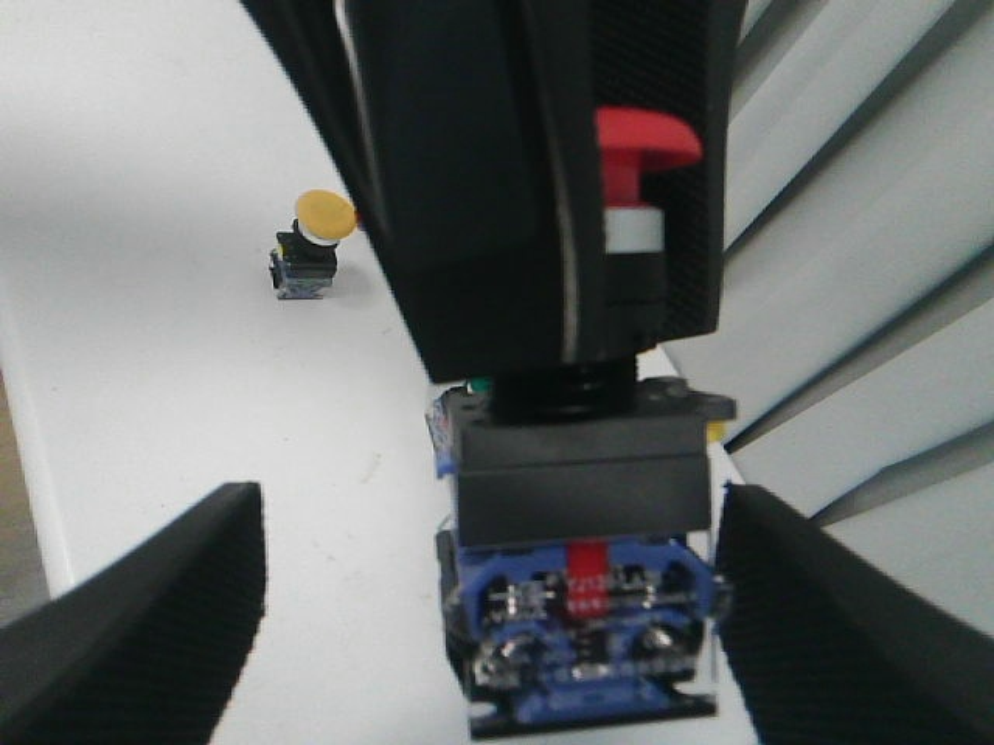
### Planning a pinch grasp on the yellow button at (326,213): how wide is it? (Unit: inches) Leave out the unit.
1.4

